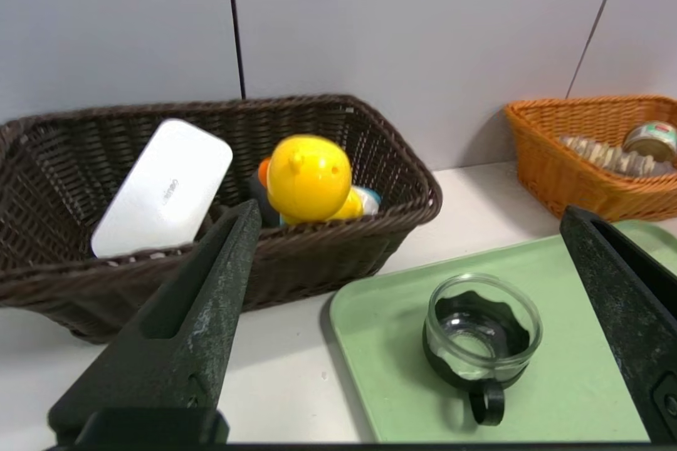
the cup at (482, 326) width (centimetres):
6.9
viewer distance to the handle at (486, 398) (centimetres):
24.7
